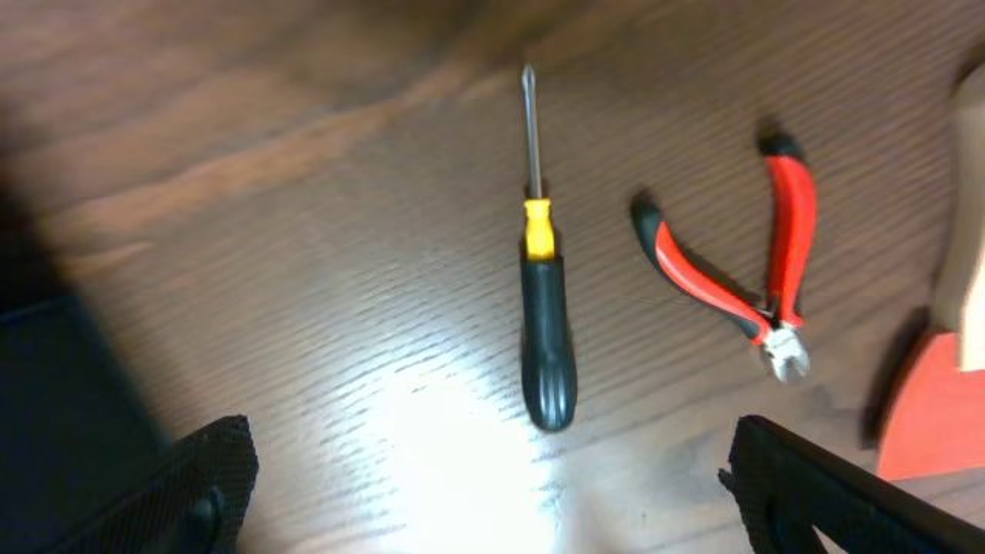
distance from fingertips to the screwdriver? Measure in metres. 0.120m.
